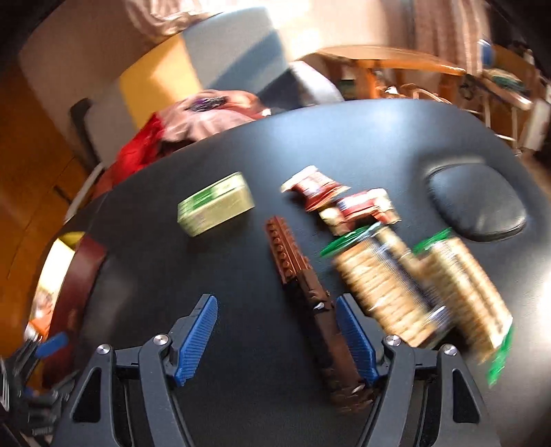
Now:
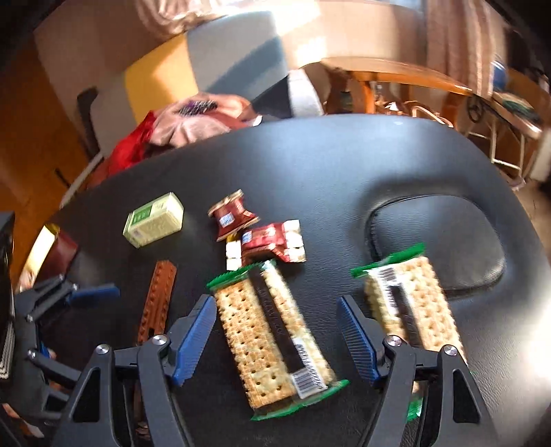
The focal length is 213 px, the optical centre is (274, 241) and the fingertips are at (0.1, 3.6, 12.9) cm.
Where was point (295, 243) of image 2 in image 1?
[387, 207]
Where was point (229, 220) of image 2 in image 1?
[315, 191]
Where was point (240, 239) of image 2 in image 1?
[336, 206]
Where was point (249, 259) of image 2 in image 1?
[354, 223]
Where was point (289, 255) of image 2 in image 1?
[386, 218]
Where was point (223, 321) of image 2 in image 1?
[353, 282]
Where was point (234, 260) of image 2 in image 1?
[337, 225]
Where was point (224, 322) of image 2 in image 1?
[356, 283]
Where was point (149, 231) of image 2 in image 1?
[213, 214]
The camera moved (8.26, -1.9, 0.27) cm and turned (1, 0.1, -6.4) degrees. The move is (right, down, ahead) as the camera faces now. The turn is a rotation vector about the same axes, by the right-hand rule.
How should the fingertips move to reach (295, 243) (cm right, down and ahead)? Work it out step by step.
In image 1: (387, 207)
Lens distortion: too large to triangulate
Depth ~ 16.5 cm
Right of the camera = (x - centre x) * depth / focal length = (295 - 274) * 16.5 / 213 = 1.6 cm
Down from the camera = (y - centre y) * depth / focal length = (243 - 241) * 16.5 / 213 = 0.2 cm
From the fingertips = (right, down, depth) - fingertips = (1.6, 0.2, 16.5) - (0.1, 3.6, 12.9) = (1.5, -3.4, 3.6) cm
Between the fingers? no
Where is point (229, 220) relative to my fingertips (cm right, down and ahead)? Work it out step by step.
In image 1: (315, 191)
Lens distortion: small
Corrected for the turn = (315, 191) rotated by (-1, -0.1, 6.4) degrees = (320, 200)
Parallax in x = 320 - 229 = 91 px
Pixels from centre = 320 - 274 = 46 px
Depth = (focal length * move right - pixels from centre * move ahead) / parallax = (213 * 8.26 - 46 * 0.27) / 91 = (1759.38 - 12.42) / 91 = 1746.96 / 91 = 19.2 cm
Right of the camera = (x - centre x) * depth / focal length = (229 - 274) * 19.2 / 213 = -4.1 cm
Down from the camera = (y - centre y) * depth / focal length = (220 - 241) * 19.2 / 213 = -1.9 cm
From the fingertips = (right, down, depth) - fingertips = (-4.1, -1.9, 19.2) - (0.1, 3.6, 12.9) = (-4.2, -5.5, 6.3) cm
Between the fingers? no
